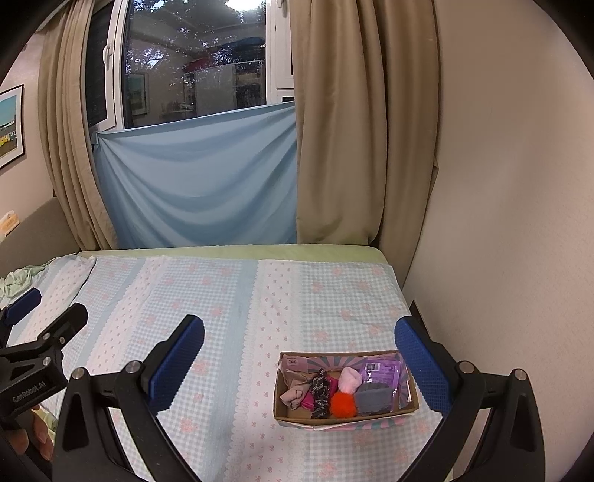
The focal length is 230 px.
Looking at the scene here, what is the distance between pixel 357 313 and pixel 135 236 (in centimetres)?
133.5

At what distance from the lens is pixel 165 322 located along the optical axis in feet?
2.19

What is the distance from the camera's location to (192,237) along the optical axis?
3.942 feet

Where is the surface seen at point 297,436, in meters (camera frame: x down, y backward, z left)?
(0.433, -0.409, -0.002)

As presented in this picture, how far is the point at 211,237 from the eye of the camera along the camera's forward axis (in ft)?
3.98

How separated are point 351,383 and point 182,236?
45.00 inches

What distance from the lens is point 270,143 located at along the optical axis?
0.95 m

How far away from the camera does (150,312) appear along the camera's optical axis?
27.36 inches

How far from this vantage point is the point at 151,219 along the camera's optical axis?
1102 mm

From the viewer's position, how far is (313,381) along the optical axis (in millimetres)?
466

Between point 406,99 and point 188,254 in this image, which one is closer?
point 406,99

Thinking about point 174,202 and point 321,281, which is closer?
point 321,281

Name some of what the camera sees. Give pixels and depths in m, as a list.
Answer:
- purple packet [382,371]: 0.483 m
- orange pompom [342,404]: 0.419 m
- checked bedspread [230,297]: 0.774 m
- beige cloth [295,395]: 0.434 m
- pink roll [350,379]: 0.460 m

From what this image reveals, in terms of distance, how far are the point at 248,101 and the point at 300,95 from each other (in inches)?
12.41

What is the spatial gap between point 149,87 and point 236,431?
147.8cm

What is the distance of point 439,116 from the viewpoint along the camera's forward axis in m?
0.61

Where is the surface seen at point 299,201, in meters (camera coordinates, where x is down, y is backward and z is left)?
(-0.216, -0.936, -0.011)

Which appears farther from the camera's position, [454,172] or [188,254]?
[188,254]
